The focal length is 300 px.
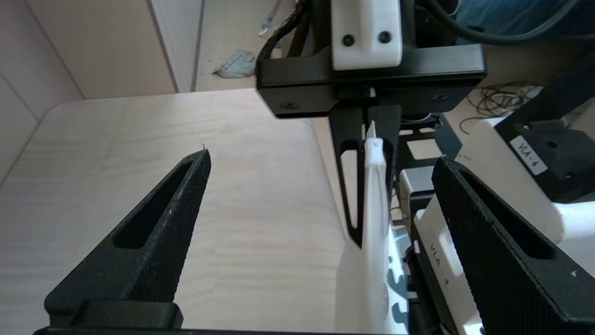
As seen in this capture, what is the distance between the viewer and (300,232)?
29.5 cm

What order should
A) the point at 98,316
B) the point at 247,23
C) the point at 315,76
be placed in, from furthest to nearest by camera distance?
the point at 247,23
the point at 315,76
the point at 98,316

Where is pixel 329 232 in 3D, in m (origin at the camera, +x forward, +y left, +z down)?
(0.299, -0.031, 0.060)

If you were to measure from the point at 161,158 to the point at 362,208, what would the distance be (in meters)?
0.28

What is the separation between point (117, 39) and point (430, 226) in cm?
48.9

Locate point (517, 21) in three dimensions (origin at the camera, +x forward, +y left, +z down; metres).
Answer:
(1.328, -0.964, -0.661)

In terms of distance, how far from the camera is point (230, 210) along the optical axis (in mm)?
310

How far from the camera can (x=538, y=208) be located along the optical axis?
24.4cm

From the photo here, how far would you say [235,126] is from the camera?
393 mm

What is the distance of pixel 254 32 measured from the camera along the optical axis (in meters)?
2.04

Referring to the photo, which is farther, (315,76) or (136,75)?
(136,75)

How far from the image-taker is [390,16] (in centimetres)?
13.2

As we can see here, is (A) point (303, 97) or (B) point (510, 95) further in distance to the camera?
(B) point (510, 95)

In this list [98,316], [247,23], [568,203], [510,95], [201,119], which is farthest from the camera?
[247,23]

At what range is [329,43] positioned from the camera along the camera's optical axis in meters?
0.16

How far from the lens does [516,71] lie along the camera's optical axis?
1614 mm

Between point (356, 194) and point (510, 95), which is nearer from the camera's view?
point (356, 194)

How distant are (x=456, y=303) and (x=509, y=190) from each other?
0.554 feet

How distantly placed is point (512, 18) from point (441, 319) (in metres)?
1.47

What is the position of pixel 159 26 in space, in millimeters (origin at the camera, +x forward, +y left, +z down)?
(378, 175, -181)

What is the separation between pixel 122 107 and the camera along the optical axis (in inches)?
16.24

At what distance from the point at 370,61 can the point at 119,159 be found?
0.32m

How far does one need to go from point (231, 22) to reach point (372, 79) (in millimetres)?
2290
